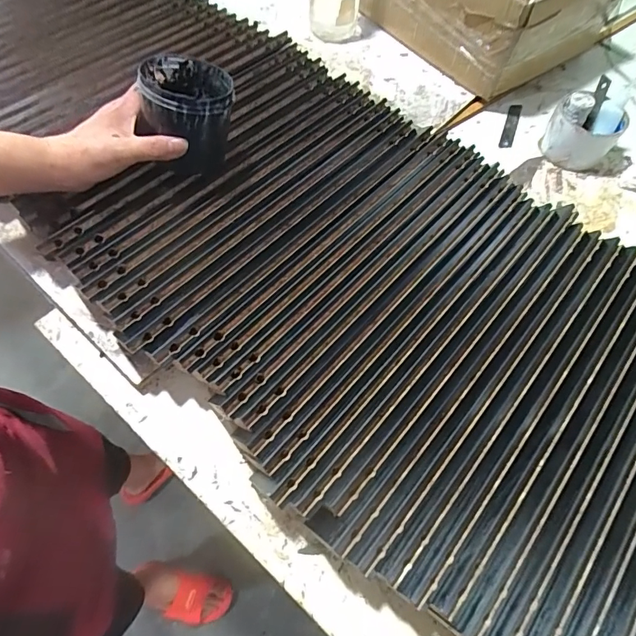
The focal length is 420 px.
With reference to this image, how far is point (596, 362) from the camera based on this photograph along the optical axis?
1.208 ft

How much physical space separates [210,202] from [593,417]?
391mm

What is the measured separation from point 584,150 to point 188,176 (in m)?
0.478

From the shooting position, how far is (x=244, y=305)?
14.71 inches

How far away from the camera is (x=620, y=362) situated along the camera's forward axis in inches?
14.47

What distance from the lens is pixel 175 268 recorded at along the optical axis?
1.265 ft

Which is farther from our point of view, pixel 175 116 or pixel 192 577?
pixel 192 577

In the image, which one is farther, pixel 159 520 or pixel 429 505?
pixel 159 520

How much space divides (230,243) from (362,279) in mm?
129

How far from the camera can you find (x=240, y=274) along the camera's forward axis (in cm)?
39.1

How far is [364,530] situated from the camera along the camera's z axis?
0.982ft

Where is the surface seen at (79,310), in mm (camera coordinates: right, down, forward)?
(-227, -7, 405)

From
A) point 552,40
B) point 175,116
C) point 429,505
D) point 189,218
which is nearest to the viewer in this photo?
point 429,505

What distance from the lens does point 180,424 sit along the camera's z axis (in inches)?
14.67

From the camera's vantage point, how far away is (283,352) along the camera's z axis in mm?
359

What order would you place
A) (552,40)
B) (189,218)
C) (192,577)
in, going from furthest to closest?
(192,577), (552,40), (189,218)

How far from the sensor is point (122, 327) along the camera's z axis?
1.179 ft

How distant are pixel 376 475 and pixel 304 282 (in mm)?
177

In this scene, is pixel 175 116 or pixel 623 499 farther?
pixel 175 116

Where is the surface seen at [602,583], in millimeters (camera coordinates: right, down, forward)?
(192, 179, 291)

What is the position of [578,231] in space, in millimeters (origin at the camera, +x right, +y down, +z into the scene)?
(273, -91, 441)

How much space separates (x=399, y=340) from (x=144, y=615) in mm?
1050

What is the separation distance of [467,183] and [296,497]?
0.366m
